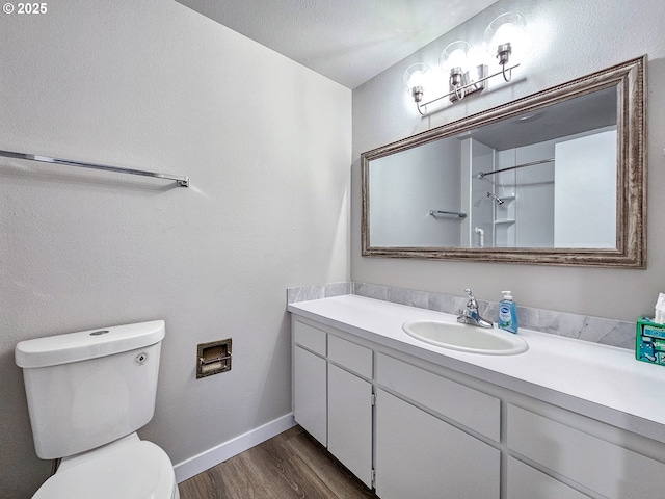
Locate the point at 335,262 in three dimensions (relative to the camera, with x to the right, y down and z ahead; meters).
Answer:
(0.02, 0.09, 2.01)

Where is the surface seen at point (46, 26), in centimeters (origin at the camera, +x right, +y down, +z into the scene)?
(-106, -83, 105)

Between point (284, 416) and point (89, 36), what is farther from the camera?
point (284, 416)

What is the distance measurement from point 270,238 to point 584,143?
1496mm

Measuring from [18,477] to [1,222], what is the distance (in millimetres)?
928

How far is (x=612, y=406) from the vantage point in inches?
25.8

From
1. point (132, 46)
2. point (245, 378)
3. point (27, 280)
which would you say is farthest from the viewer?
point (245, 378)

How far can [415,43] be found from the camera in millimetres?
1587

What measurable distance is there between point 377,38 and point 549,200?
1.22 metres

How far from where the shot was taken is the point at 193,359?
1.41 metres

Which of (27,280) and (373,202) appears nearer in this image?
(27,280)

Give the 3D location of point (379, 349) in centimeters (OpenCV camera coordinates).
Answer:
(20, 42, 120)

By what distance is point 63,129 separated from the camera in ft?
3.58

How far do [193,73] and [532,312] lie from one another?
192cm

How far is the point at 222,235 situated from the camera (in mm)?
1482

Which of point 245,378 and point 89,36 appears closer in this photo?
point 89,36

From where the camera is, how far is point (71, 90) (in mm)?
1098

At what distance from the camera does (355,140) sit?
6.70 ft

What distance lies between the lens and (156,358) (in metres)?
1.16

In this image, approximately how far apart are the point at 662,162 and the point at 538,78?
55cm

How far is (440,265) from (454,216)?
0.28 meters

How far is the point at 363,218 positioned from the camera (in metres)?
1.99

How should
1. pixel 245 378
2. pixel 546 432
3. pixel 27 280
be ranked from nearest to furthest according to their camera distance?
pixel 546 432 < pixel 27 280 < pixel 245 378
